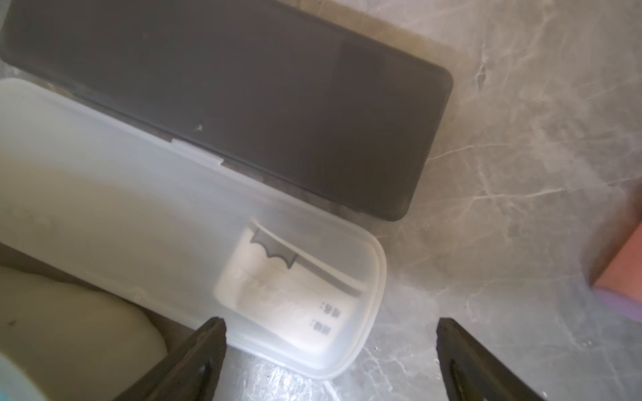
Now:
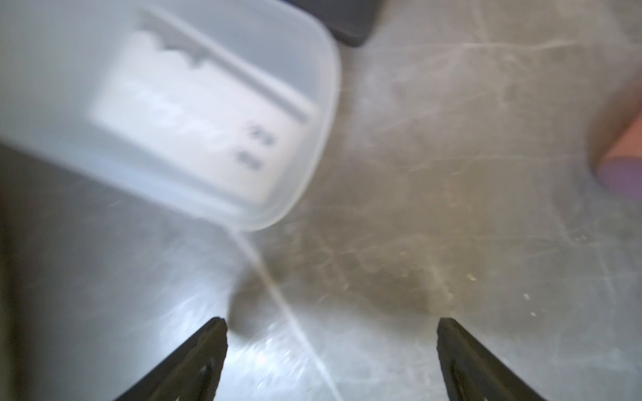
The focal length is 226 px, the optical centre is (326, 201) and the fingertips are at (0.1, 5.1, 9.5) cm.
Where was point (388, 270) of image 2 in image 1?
[425, 374]
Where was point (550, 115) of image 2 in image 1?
[548, 245]
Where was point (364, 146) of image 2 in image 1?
[400, 276]
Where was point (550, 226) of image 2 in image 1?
[559, 334]
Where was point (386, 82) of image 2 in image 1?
[414, 229]
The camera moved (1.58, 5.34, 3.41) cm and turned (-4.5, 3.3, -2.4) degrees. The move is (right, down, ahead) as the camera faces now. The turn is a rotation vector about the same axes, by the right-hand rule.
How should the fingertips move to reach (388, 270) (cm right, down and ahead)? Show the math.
Same point in image 1: (425, 374)
Lens distortion: small, but non-square pixels can throw off triangulation
Depth: about 10.3 cm
Right of the camera: about 2.8 cm
Down from the camera: about 2.9 cm
From the fingertips = (right, down, depth) - fingertips = (2.8, 2.9, 10.3) - (0.1, 5.1, 9.5) = (2.7, -2.2, 0.8) cm
Between the fingers? no
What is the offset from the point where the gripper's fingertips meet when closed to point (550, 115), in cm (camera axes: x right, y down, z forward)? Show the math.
Same point in image 1: (548, 245)
Lens distortion: small
Corrected for the turn = (548, 245) rotated by (4.5, -3.3, 2.4) degrees = (520, 233)
Parallax in y = 233 - 115 = 118 px
Pixels from centre = 233 - 201 = 32 px
Depth = (focal length * move down - pixels from centre * move ahead) / parallax = (226 * 5.34 - 32 * 3.41) / 118 = (1206.84 - 109.12) / 118 = 1097.72 / 118 = 9.3 cm
Right of the camera: about 9.3 cm
Down from the camera: about -3.3 cm
From the fingertips = (right, down, depth) - fingertips = (9.3, -3.3, 9.3) - (0.1, 5.1, 9.5) = (9.2, -8.4, -0.2) cm
Between the fingers? no
